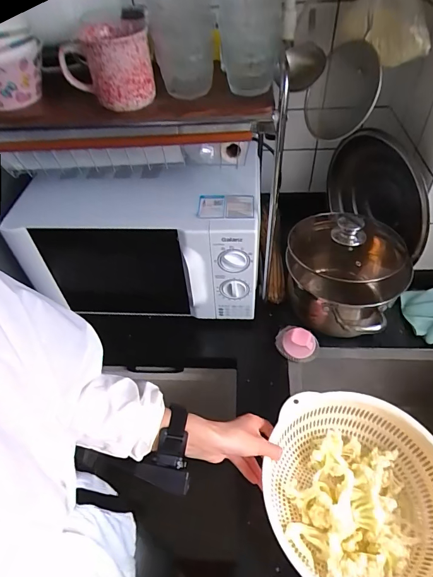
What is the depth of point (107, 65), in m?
0.448
